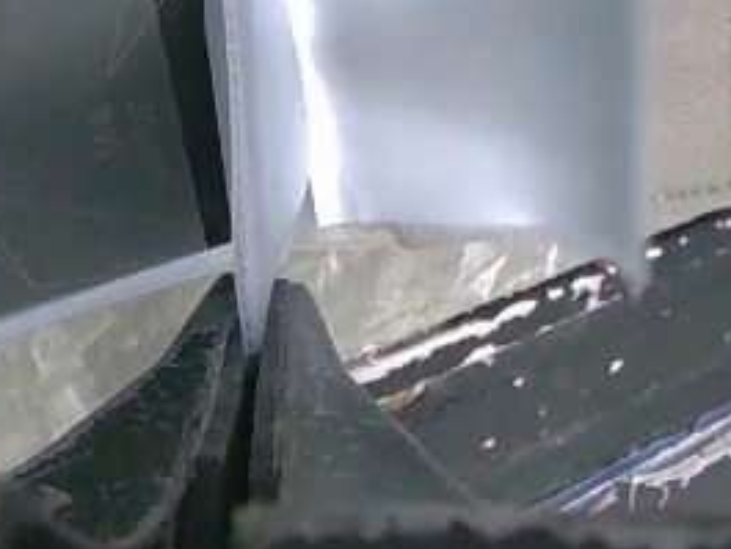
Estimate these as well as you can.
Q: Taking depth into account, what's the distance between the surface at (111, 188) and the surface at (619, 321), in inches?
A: 5.6 inches
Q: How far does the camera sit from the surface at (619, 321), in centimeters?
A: 27.4 centimeters
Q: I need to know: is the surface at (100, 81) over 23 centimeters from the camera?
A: no
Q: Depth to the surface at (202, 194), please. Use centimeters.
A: 19.1 centimeters
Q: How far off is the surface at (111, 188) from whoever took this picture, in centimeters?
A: 18.3 centimeters
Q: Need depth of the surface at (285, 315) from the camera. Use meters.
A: 0.135 meters
